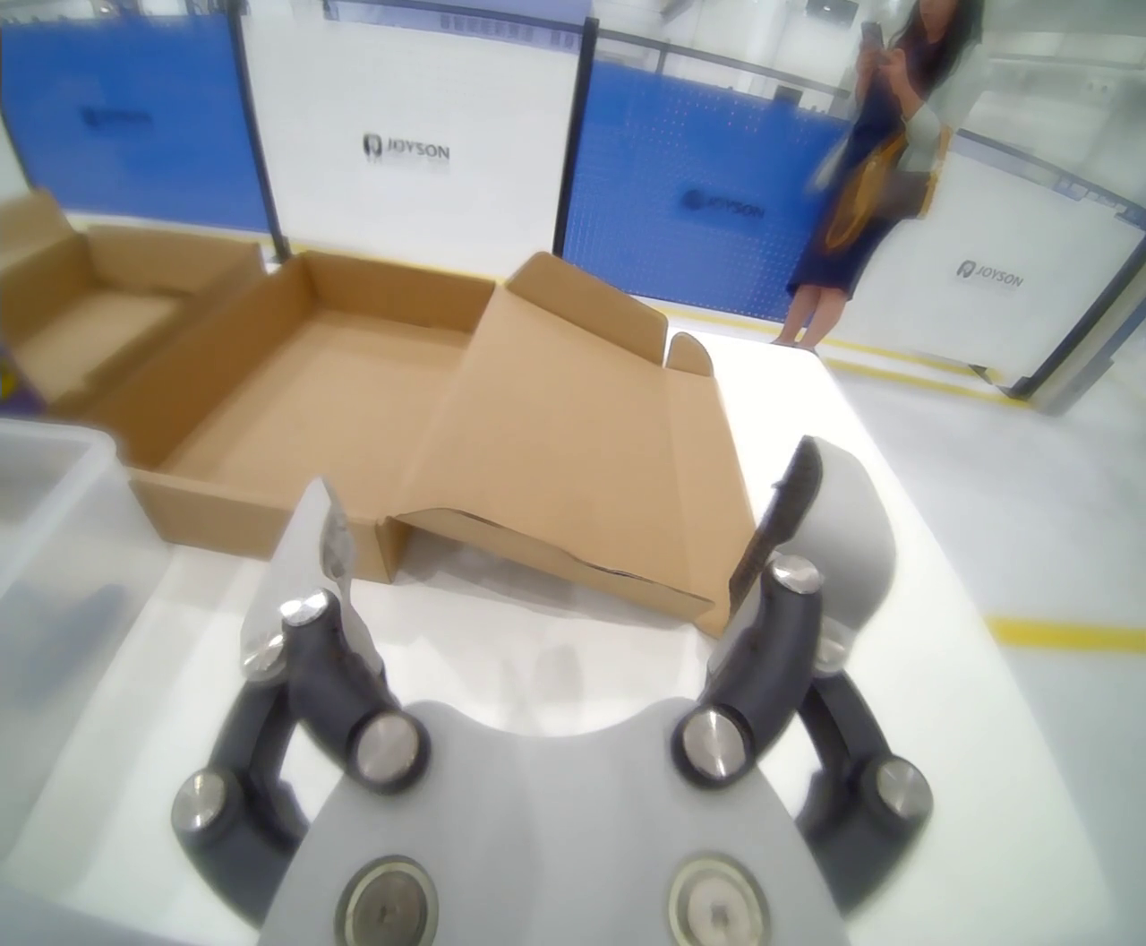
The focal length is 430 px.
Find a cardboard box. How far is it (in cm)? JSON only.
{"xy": [526, 422], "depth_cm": 33.3}
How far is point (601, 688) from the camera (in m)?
0.255
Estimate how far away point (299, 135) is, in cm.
191.8
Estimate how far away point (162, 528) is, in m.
0.260
